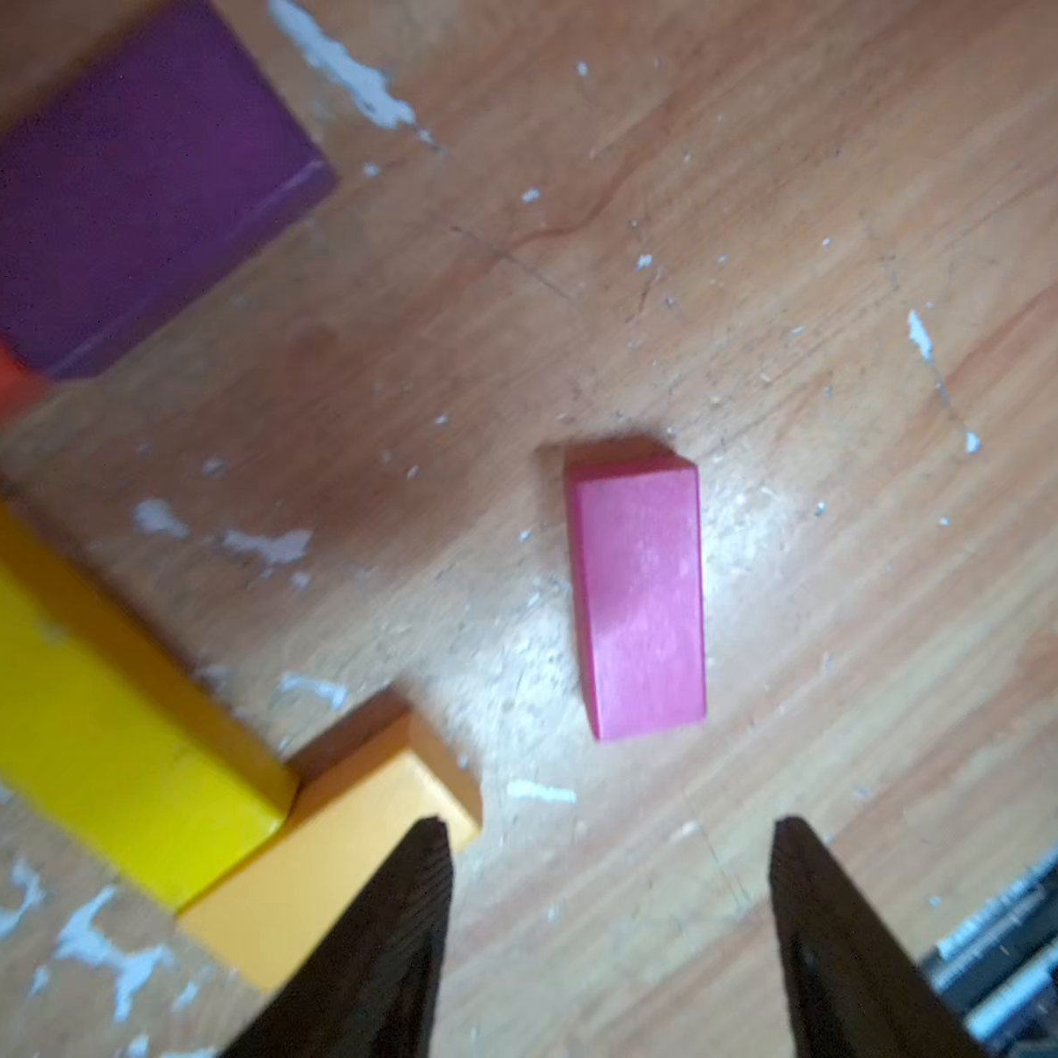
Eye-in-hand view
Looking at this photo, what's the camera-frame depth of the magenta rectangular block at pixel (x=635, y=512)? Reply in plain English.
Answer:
The distance between the lens and the magenta rectangular block at pixel (x=635, y=512) is 12.6 centimeters.
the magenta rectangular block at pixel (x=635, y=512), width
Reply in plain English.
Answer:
For the magenta rectangular block at pixel (x=635, y=512), the width is 2.8 centimeters.
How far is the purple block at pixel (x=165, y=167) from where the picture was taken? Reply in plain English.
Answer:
From the lens, the purple block at pixel (x=165, y=167) is about 9.9 centimeters away.
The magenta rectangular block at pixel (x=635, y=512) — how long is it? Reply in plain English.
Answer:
The length of the magenta rectangular block at pixel (x=635, y=512) is about 6.0 centimeters.
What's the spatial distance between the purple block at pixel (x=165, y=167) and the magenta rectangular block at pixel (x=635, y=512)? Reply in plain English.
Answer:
Taking depth into account, the purple block at pixel (x=165, y=167) and the magenta rectangular block at pixel (x=635, y=512) are 10.1 centimeters apart.
